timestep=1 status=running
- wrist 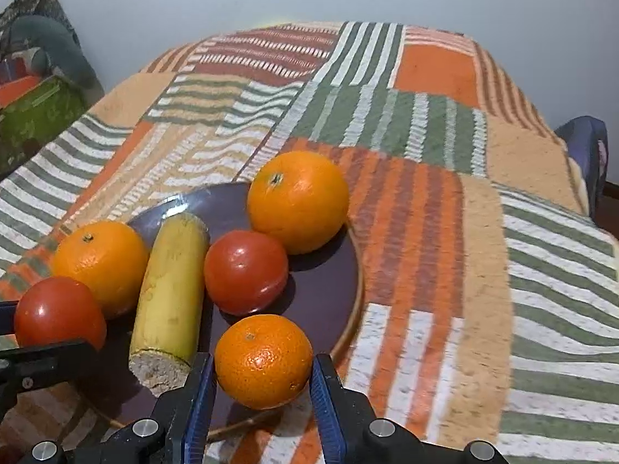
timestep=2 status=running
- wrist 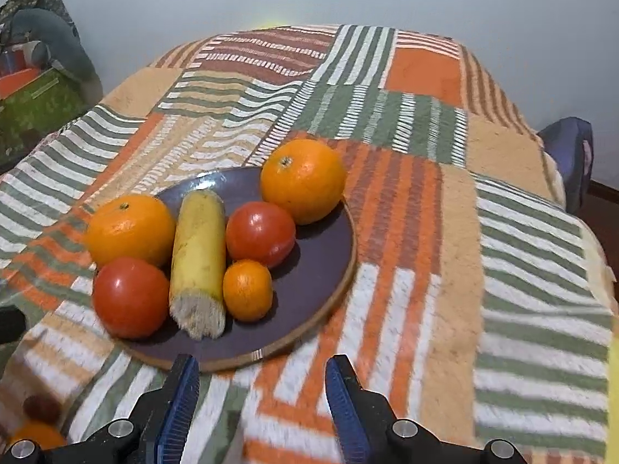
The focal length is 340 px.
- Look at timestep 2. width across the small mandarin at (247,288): 29 mm
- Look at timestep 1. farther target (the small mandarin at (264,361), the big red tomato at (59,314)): the big red tomato
